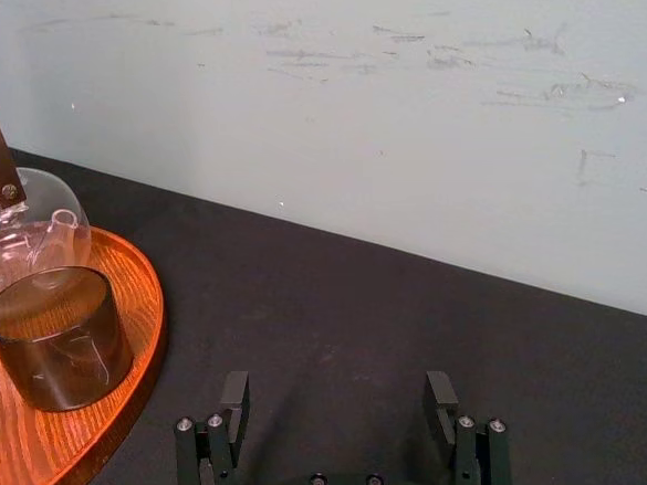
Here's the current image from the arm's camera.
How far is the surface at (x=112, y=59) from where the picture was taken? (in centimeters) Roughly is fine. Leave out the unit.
47
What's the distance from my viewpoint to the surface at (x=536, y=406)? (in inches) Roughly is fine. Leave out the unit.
10
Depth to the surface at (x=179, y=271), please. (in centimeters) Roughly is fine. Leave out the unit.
37
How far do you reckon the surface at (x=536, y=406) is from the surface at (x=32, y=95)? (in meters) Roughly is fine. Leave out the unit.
0.65
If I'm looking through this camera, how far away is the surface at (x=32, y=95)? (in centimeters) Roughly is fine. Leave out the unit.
56
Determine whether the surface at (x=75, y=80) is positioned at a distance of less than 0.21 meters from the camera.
no
